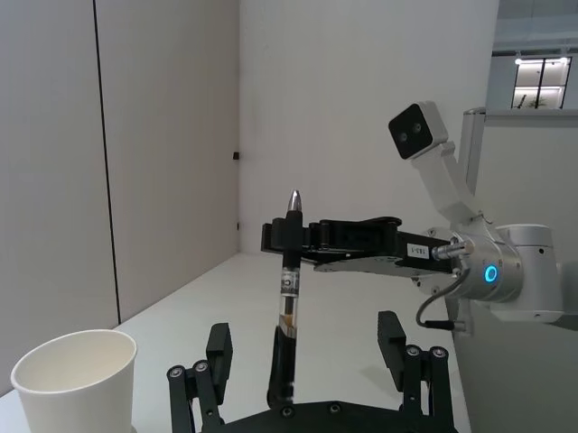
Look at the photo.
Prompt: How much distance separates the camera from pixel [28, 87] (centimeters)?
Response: 38.9 cm

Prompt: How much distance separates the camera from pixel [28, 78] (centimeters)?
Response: 38.8 cm

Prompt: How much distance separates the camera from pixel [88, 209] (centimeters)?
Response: 48.1 cm

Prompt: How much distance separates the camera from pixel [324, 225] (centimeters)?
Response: 21.4 cm

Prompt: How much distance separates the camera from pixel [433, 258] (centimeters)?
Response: 27.0 cm

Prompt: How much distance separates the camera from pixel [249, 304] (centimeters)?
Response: 66.2 cm

